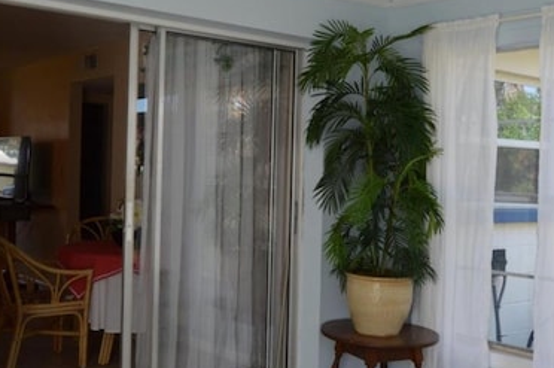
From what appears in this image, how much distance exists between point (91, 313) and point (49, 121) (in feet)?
11.0

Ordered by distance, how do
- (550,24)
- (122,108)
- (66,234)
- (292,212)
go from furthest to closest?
1. (66,234)
2. (122,108)
3. (292,212)
4. (550,24)

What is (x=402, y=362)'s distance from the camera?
13.6 feet

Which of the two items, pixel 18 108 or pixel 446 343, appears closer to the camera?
pixel 446 343

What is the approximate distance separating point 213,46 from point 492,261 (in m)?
1.82

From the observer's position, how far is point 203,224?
3.72 metres

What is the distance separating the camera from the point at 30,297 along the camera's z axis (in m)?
4.84

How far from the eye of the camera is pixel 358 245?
3.95m

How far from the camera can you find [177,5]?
338 centimetres

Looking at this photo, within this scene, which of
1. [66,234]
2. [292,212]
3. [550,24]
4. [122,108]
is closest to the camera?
[550,24]

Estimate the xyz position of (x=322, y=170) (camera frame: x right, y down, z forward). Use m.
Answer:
(0.26, -0.08, 4.07)

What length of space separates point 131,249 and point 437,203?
1.58 m

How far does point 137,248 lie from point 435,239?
1.58m

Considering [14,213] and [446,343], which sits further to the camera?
[14,213]

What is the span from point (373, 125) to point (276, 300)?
1114 millimetres

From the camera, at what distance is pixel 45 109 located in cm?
749

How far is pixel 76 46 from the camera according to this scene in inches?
260

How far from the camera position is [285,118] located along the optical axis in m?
4.03

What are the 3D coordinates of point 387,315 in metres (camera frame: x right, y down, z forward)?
(0.56, 0.66, 3.63)

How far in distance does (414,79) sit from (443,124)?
29 cm

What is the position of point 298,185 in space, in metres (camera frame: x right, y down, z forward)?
(0.12, 0.01, 4.08)

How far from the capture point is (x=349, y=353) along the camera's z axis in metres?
3.81

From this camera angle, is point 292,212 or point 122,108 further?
point 122,108
